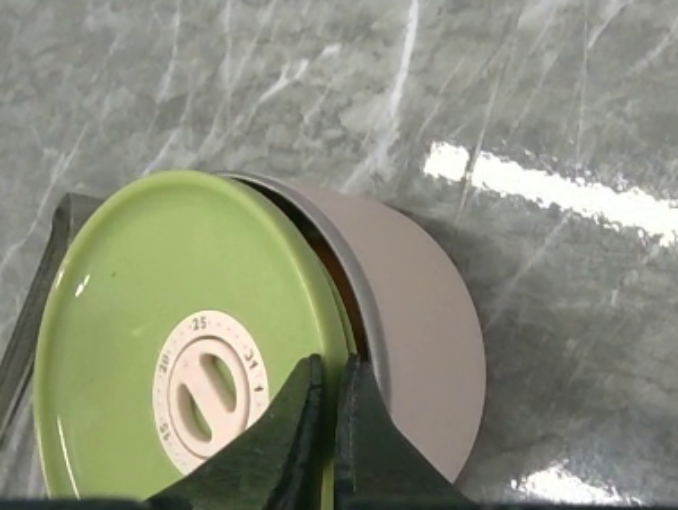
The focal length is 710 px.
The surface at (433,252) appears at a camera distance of 209 mm.
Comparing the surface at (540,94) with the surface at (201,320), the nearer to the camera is the surface at (201,320).
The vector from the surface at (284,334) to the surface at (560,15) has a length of 126 mm.
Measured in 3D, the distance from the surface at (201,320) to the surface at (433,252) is 73 mm.
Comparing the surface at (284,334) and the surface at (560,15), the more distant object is the surface at (560,15).
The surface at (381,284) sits 173 mm from the camera.
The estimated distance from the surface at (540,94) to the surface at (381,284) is 81 mm.
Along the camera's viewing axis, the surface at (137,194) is 187 mm out.
